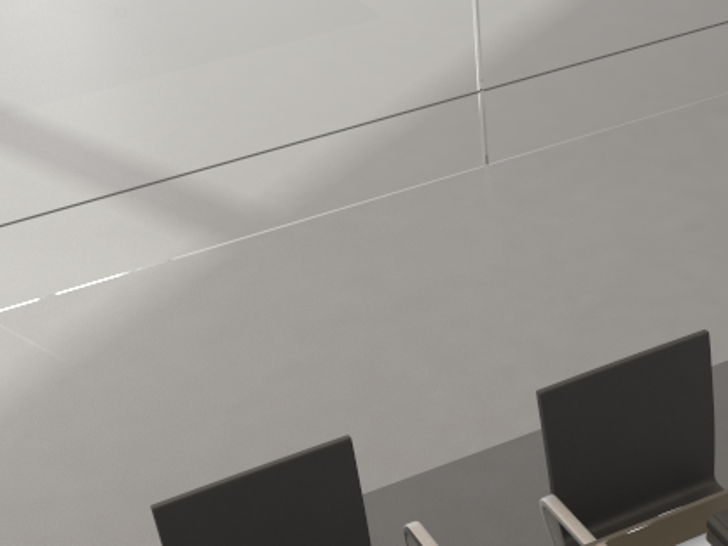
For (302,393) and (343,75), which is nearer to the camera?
(302,393)

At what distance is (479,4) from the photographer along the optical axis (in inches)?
215

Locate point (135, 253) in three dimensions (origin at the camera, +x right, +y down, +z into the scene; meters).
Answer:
(-0.77, -0.06, 5.33)

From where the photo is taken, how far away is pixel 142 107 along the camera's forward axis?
5108mm

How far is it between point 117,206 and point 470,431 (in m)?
1.54

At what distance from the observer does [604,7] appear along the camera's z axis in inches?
223

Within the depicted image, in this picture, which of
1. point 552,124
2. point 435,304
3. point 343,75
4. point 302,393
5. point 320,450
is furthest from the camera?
point 552,124

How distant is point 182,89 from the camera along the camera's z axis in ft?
16.9

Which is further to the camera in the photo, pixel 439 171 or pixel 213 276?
pixel 439 171

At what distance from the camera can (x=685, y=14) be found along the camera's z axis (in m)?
5.83

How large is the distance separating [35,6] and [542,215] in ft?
5.93

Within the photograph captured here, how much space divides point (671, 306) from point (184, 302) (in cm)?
159

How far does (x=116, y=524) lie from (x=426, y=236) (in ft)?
5.49

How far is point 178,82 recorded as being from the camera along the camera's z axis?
5121 millimetres

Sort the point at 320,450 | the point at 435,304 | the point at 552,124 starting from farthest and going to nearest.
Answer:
the point at 552,124 → the point at 435,304 → the point at 320,450

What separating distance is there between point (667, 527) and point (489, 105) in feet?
9.77

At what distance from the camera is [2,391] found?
481cm

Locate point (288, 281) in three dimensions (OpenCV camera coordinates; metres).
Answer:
(-0.25, 0.03, 5.20)

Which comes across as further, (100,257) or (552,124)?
(552,124)

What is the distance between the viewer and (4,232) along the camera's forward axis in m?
5.10

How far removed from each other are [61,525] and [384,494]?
881mm

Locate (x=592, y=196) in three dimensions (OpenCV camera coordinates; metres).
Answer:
(0.81, -0.27, 5.50)

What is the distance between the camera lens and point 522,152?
581cm
